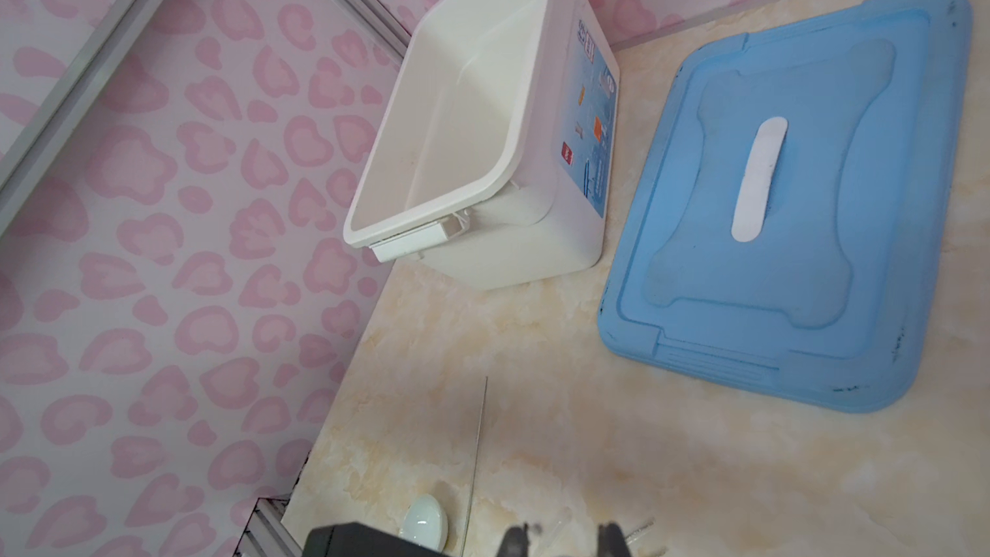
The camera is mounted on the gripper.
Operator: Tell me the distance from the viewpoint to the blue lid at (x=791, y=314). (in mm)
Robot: About 317 mm.
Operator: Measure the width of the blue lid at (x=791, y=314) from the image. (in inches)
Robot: My estimate is 9.7 in.
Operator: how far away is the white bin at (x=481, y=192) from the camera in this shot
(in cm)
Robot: About 32.5 cm.
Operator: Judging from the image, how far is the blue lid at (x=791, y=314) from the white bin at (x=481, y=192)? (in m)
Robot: Estimated: 0.240 m.
